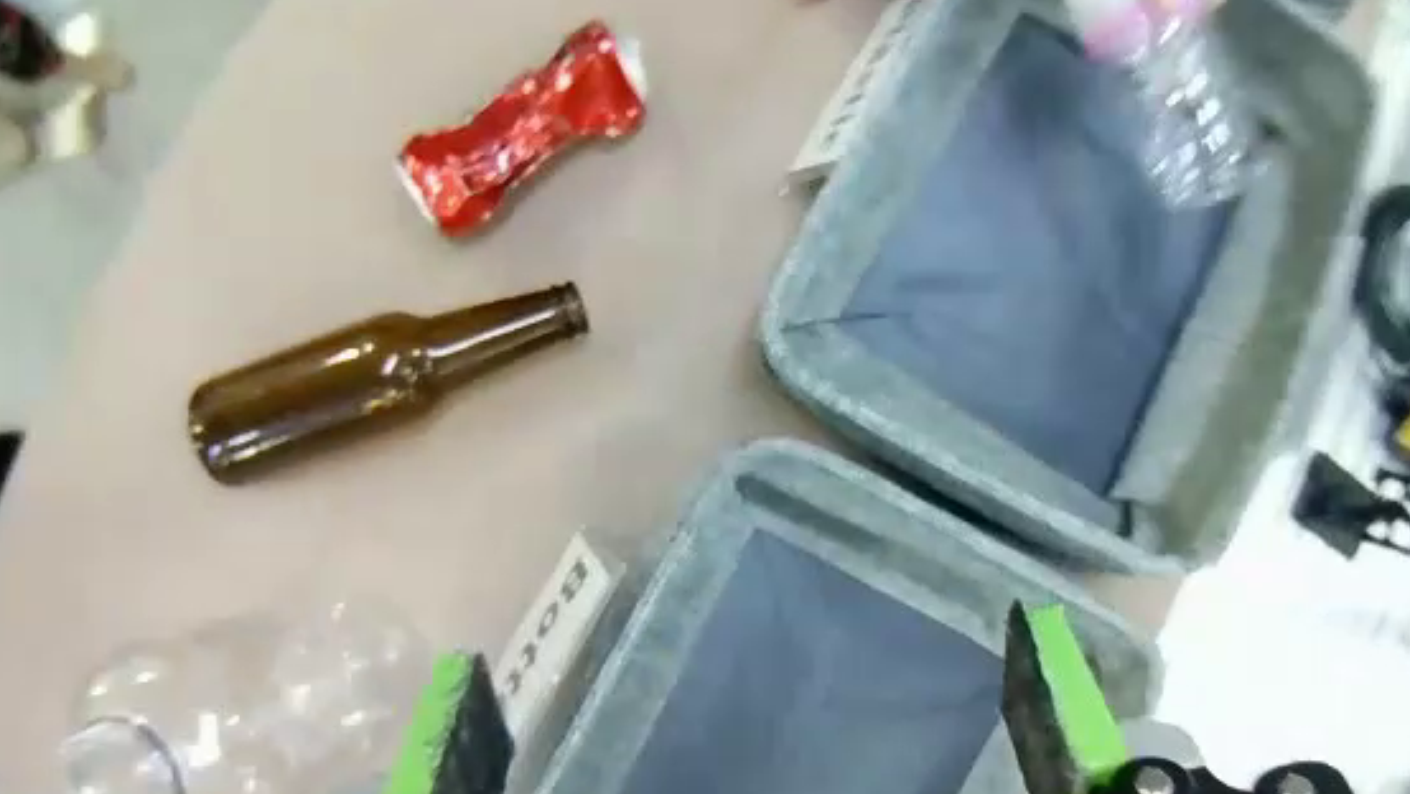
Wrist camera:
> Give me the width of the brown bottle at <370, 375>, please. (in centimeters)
Approximately 4.7 cm.
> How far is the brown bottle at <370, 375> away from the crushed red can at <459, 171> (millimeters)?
~101 mm
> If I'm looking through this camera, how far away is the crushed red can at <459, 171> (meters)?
It's about 0.400 m away.
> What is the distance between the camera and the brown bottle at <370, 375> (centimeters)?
39.0 cm, roughly.
